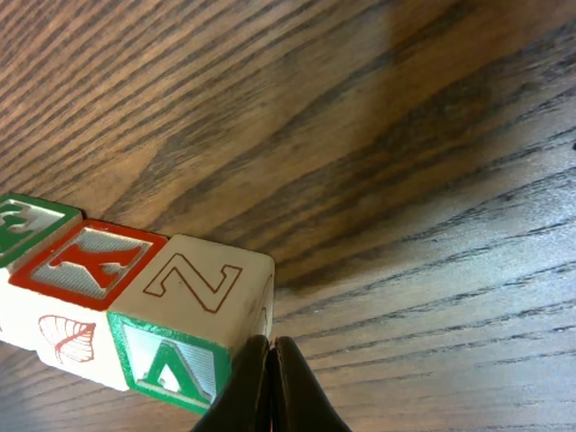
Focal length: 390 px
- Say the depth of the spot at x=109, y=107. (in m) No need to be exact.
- 0.09 meters
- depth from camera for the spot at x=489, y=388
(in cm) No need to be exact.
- 10 centimeters
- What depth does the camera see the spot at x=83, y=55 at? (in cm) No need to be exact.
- 9 centimeters
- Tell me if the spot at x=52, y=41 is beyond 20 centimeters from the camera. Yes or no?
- no
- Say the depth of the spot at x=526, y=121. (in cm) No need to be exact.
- 7 centimeters
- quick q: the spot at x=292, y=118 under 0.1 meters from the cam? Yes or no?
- yes
